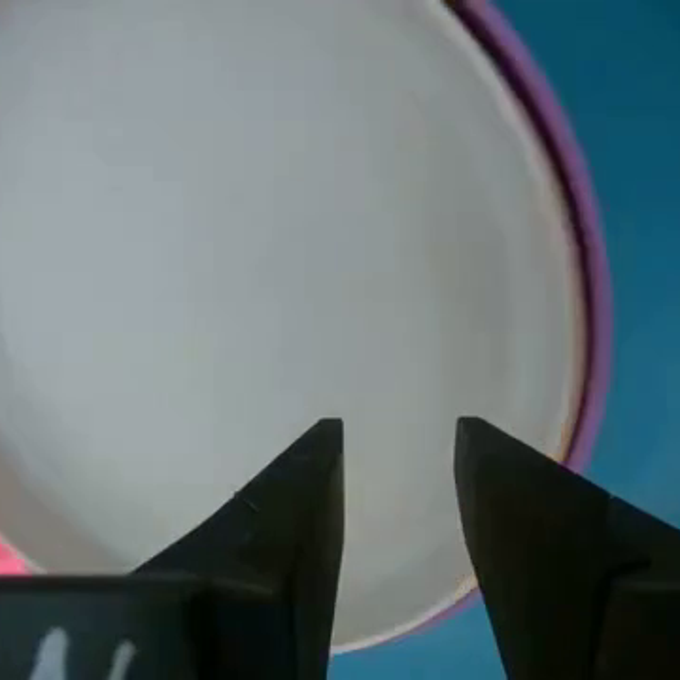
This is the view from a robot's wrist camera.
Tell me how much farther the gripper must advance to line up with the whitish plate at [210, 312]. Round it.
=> 0.08 metres
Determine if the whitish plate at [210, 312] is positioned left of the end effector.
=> yes
